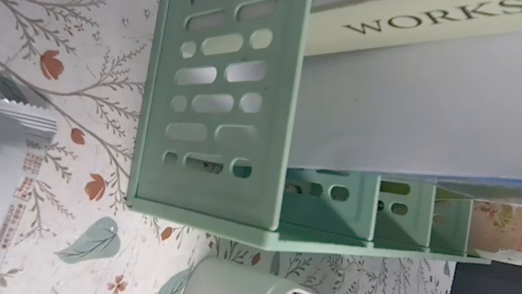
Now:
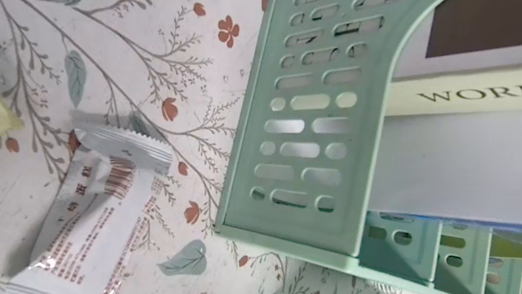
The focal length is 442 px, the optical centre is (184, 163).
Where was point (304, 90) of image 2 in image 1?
[216, 30]
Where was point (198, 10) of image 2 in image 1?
out of view
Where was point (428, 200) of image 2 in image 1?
[364, 153]
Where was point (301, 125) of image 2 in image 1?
[213, 73]
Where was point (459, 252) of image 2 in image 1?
[403, 199]
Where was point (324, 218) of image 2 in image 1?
[240, 184]
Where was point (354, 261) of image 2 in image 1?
[273, 235]
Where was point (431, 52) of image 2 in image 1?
out of view
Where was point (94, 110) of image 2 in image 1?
out of view
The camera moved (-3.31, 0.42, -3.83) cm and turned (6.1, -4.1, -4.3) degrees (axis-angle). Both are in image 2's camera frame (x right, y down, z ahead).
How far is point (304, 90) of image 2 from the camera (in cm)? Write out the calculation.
Same point in image 1: (216, 30)
Lens distortion: small, but non-square pixels can throw off triangulation
Estimated depth ≈ 23.7 cm
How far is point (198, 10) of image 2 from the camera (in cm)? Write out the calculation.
Same point in image 1: out of view, so can't triangulate
Estimated depth ≈ 24.4 cm
